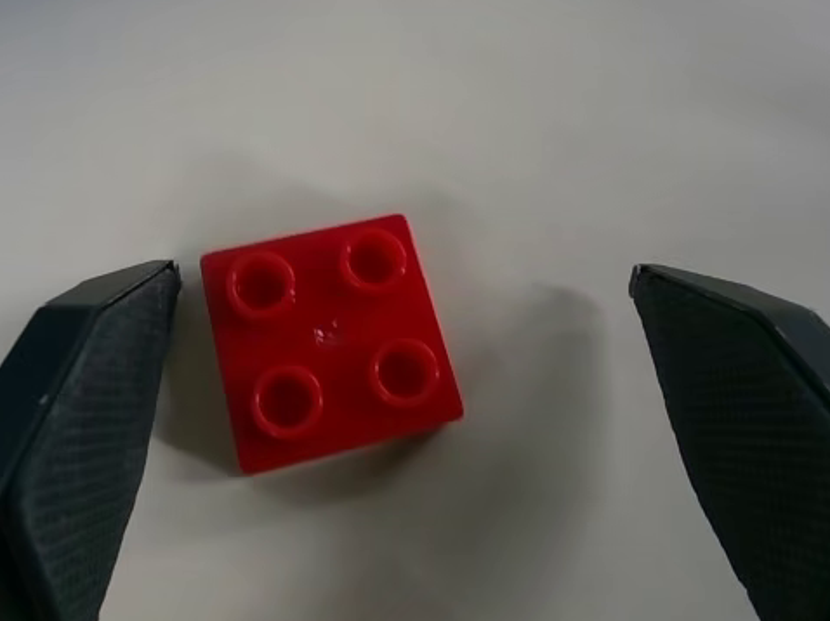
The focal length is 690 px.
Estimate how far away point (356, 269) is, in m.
0.104
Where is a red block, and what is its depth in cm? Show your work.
Pixel: (329, 342)
Opposite edges: (218, 367), (434, 314)
Size in the image = sqrt((434 - 218)**2 + (367 - 314)**2) = 222 px
True size ~ 3.2 cm
Distance = focal length * true size / size in the image = 690 * 3.2 / 222 = 9.9 cm
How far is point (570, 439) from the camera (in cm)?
10.7
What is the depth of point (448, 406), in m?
0.098
